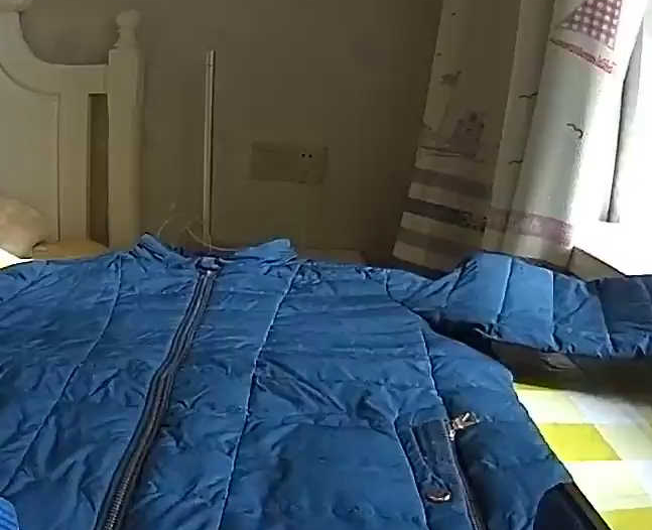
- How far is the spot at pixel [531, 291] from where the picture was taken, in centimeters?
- roughly 59.9 centimeters
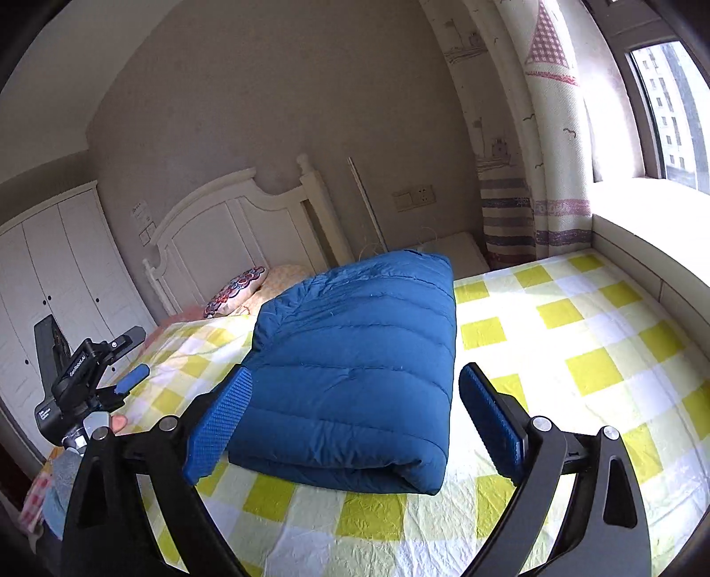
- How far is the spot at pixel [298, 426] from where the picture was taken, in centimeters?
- roughly 20.7 centimeters
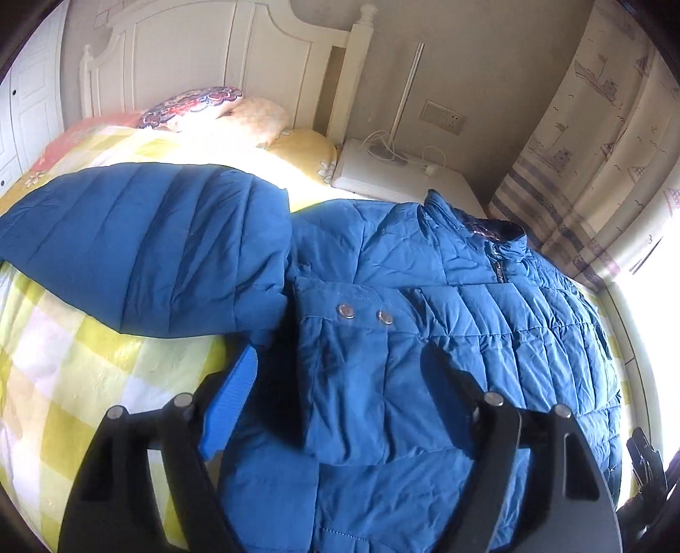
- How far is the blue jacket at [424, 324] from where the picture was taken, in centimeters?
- roughly 20.4 centimeters
